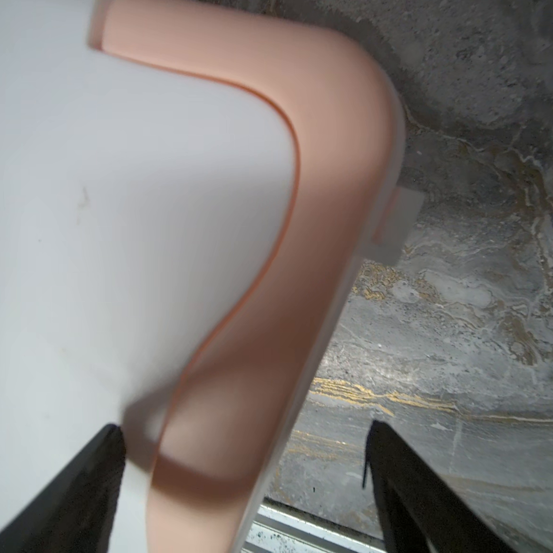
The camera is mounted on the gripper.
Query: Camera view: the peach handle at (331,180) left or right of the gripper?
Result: right
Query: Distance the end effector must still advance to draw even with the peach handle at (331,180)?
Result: 5 millimeters
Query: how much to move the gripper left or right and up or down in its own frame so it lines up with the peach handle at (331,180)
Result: 16 millimeters to the right, 72 millimeters up
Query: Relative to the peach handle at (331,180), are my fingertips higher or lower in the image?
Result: lower
